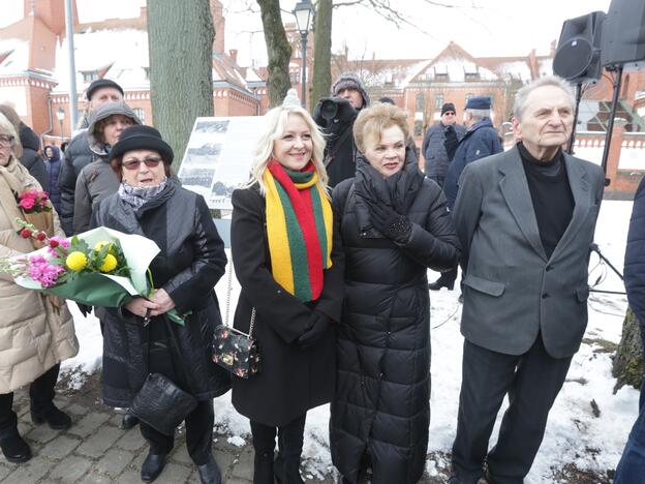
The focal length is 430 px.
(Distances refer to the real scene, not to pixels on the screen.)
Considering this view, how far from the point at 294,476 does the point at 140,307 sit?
121cm

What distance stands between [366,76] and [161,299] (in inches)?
1132

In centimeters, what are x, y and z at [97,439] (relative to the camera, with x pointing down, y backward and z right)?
(132, -279, -151)

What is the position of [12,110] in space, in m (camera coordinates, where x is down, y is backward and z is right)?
(-1.18, -3.68, -2.78)

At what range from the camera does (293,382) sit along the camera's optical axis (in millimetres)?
2073

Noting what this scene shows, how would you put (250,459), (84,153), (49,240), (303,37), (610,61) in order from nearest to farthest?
1. (49,240)
2. (250,459)
3. (84,153)
4. (610,61)
5. (303,37)

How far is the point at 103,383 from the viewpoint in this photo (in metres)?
2.32

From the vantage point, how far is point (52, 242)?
1922 mm

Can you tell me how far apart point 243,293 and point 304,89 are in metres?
8.68

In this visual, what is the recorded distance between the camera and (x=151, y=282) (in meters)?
2.10

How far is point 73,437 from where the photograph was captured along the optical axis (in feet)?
9.13

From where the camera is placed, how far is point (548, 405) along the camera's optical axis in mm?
2346

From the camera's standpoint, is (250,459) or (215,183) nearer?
(250,459)

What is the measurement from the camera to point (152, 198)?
2.18 m

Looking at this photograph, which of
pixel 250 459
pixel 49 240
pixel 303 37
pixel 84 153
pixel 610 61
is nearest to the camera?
pixel 49 240

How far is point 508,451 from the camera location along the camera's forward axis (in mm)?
2400

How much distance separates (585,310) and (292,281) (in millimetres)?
1471

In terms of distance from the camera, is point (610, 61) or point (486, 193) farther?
point (610, 61)

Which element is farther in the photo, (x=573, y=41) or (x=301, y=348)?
(x=573, y=41)

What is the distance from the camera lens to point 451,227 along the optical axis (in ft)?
7.24

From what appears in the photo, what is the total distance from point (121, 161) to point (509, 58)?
52.8 metres

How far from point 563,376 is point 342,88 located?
233 centimetres

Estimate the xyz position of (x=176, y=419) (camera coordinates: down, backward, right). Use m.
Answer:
(0.92, -2.19, -0.76)
